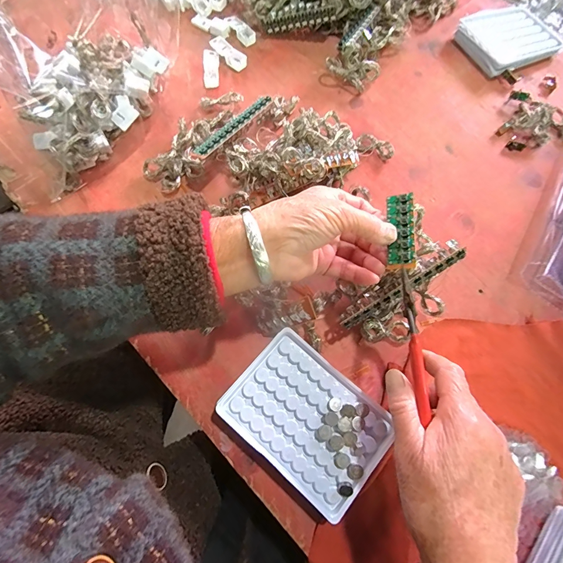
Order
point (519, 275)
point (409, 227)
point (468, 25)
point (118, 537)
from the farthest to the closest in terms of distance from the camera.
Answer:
point (468, 25), point (519, 275), point (409, 227), point (118, 537)

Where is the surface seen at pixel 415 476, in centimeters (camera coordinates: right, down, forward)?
(8.4, 12.2, 20.9)

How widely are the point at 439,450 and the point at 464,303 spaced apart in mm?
182

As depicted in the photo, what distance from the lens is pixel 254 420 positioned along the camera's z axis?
282mm

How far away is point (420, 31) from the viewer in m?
0.488

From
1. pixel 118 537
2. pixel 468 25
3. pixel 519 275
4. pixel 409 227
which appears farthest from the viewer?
pixel 468 25

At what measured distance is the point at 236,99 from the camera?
409 millimetres

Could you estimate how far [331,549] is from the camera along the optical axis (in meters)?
0.276

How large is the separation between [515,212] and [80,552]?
1.583 ft

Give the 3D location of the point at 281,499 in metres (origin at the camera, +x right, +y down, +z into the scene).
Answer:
(0.000, 0.188, 0.287)

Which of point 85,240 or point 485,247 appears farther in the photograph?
point 485,247

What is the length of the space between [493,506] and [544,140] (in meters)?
0.424

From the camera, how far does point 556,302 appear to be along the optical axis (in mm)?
351

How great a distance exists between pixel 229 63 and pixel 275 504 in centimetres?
51.2

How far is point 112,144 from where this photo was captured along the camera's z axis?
39.8cm

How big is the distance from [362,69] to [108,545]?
20.74 inches

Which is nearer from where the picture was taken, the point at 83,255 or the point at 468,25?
the point at 83,255

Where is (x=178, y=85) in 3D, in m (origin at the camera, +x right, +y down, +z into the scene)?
(-0.134, -0.254, 0.434)

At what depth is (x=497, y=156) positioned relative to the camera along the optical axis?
412mm

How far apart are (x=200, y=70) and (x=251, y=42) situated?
0.084 m

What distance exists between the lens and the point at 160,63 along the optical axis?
40.2cm

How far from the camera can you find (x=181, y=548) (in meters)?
0.204

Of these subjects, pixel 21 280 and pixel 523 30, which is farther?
pixel 523 30
